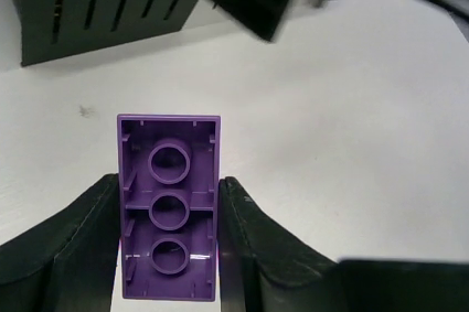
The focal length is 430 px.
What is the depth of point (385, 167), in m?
0.550
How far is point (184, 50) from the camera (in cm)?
50.8
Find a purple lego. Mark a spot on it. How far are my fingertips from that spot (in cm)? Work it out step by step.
Where the fingertips would meet: at (166, 186), depth ≈ 14.9 cm
Purple lego: at (168, 152), depth ≈ 14.2 cm
Ahead = object depth - fingertip depth = 14.2 - 14.9 = -0.7 cm
Right of the fingertips ≈ 0.1 cm
Down from the fingertips ≈ -1.2 cm
Straight-line distance = sqrt(ahead^2 + right^2 + down^2) = sqrt((-0.7)^2 + 0.1^2 + (-1.2)^2) = 1.4 cm
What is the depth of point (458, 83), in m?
0.652
